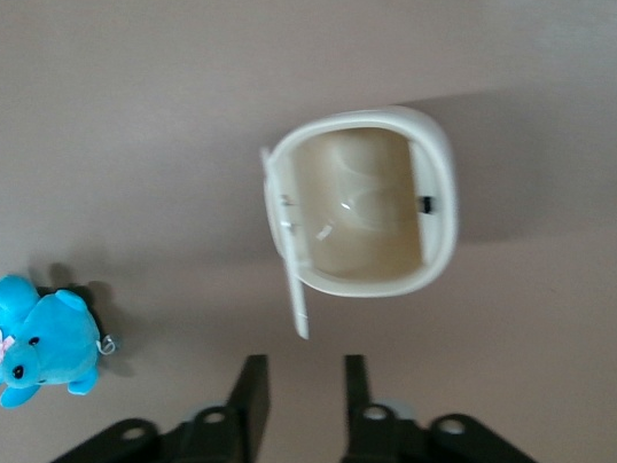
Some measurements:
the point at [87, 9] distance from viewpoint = 0.48 m
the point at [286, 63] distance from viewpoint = 0.42 m
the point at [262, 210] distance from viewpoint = 0.49 m
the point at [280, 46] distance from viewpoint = 0.42 m
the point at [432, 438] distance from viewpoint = 0.10 m
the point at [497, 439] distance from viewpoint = 0.10 m
